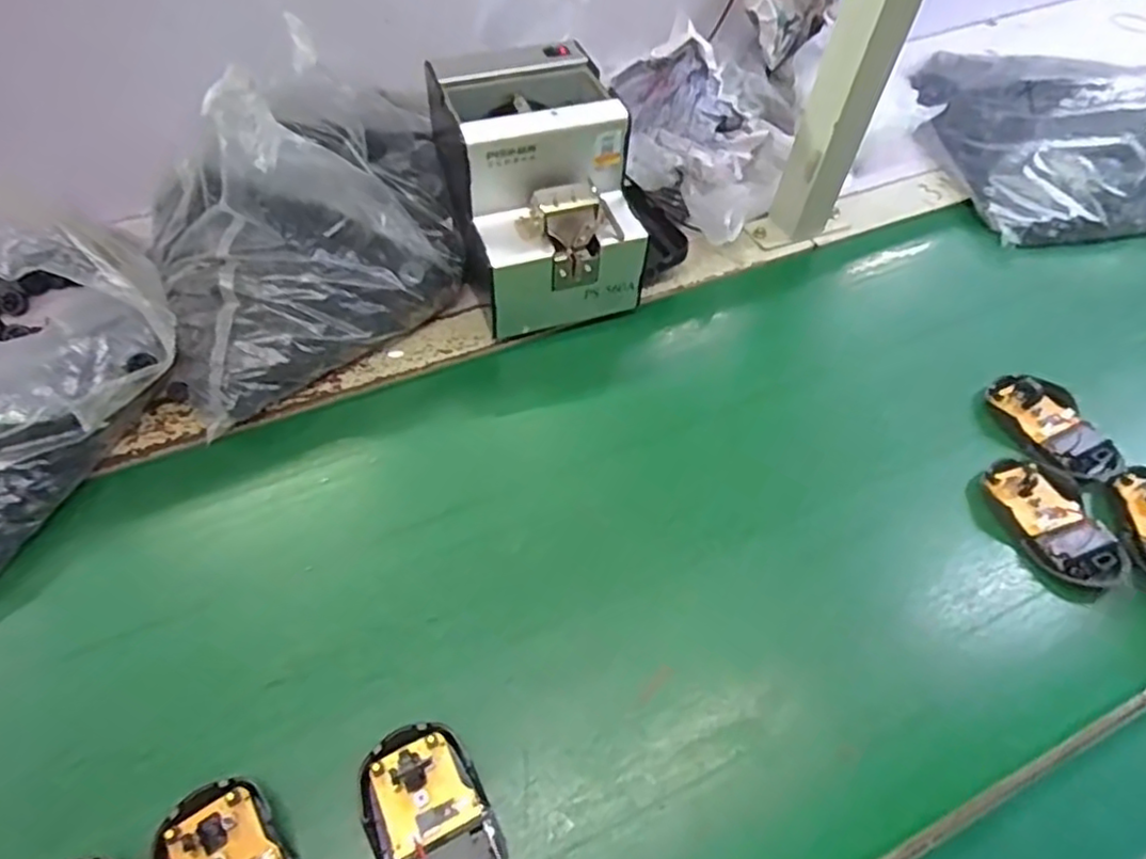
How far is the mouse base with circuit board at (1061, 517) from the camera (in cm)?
45.6
